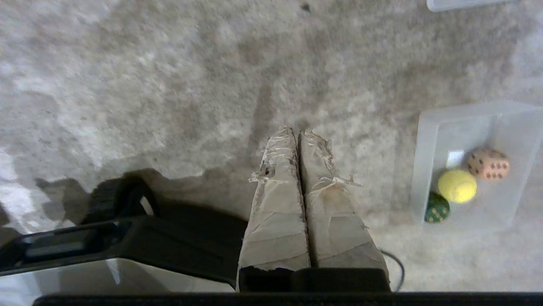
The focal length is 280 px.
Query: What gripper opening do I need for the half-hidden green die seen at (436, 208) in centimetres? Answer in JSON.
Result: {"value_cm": 5}
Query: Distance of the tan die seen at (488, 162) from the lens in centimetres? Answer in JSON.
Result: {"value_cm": 52}
